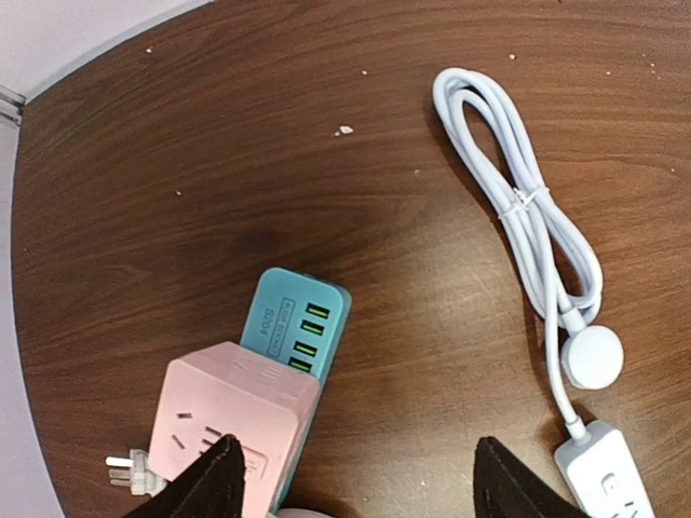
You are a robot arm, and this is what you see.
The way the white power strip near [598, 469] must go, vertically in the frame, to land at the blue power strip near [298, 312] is up.
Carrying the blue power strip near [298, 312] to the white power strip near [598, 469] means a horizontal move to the right in the frame.
